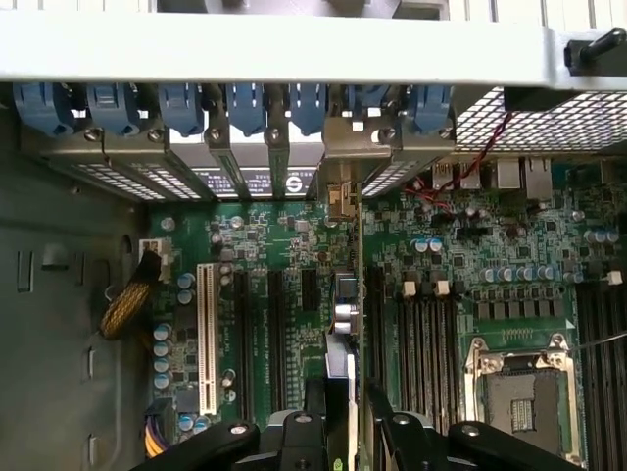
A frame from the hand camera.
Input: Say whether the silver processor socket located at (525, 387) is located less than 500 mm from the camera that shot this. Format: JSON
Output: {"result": true}
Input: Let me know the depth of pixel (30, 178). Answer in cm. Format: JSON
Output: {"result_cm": 13.2}
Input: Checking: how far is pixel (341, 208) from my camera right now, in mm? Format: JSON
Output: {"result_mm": 173}
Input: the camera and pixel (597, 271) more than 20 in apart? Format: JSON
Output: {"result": false}
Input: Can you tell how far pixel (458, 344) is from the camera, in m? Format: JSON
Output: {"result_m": 0.246}
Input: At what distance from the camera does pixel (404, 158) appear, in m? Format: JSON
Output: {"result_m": 0.149}
